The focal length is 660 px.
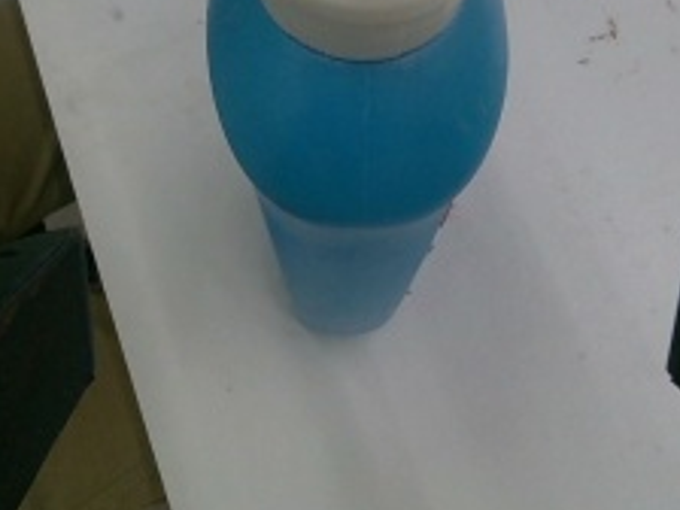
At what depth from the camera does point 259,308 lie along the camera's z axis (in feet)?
0.87

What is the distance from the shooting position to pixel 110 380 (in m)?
0.38

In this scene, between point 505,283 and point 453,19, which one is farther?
point 505,283

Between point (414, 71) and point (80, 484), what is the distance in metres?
0.35

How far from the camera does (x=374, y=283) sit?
171 millimetres

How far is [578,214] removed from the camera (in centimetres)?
27.6

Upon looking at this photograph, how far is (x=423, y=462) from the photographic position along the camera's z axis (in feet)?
0.83

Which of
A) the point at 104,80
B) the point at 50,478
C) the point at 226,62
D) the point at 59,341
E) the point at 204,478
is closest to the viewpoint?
the point at 59,341

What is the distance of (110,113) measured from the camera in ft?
0.92

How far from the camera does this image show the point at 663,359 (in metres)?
0.26

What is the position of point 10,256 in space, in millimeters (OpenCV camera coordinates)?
(-43, 0, 85)

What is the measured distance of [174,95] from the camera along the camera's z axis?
28.3cm

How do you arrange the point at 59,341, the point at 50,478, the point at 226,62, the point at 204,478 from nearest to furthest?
1. the point at 59,341
2. the point at 226,62
3. the point at 204,478
4. the point at 50,478

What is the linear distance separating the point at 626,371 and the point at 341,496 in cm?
12.0

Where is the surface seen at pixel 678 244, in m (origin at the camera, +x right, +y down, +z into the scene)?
(0.138, -0.005, 0.274)

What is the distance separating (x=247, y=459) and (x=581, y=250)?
0.16m

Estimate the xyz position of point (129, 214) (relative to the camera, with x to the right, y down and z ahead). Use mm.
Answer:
(-88, -17, 272)

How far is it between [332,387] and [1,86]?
0.34 meters

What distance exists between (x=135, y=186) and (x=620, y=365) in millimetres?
209

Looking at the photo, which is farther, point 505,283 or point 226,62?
point 505,283

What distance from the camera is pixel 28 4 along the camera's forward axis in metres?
0.29

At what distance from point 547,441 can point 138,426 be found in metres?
0.24
